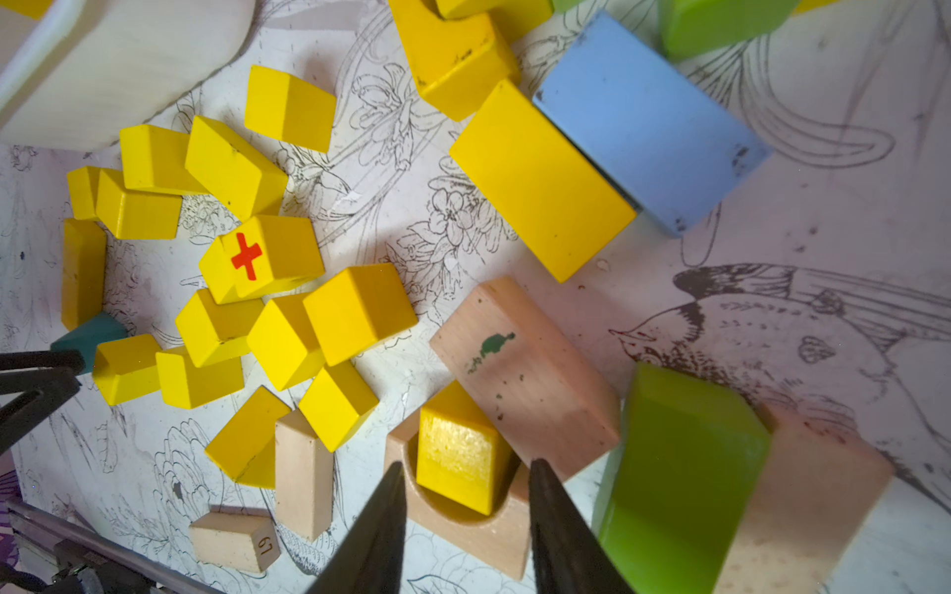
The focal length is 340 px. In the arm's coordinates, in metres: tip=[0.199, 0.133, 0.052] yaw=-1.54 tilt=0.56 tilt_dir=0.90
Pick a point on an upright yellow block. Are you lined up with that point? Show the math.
Upright yellow block: at (458, 447)
Spot straight below the gripper: (492, 448)
Error right in the image ≈ -0.013 m
Error up in the image ≈ -0.003 m
Image right, in the arm's axes = (cos(yaw), sin(yaw)) = (cos(-1.54), sin(-1.54)) = (0.031, -1.000)
Image up, in the arm's axes = (-sin(yaw), cos(yaw)) = (1.000, 0.031)
Move = error right * image right + error up * image up = -0.013 * (0.031, -1.000) + (-0.003) * (1.000, 0.031) = (-0.003, 0.013) m
Target = tip + move = (0.199, 0.133) + (-0.003, 0.013) = (0.196, 0.146) m
Distance to move = sqrt((-0.003)^2 + 0.013^2) = 0.013 m
Lined up (within 0.02 m)? 0.013 < 0.02, so yes
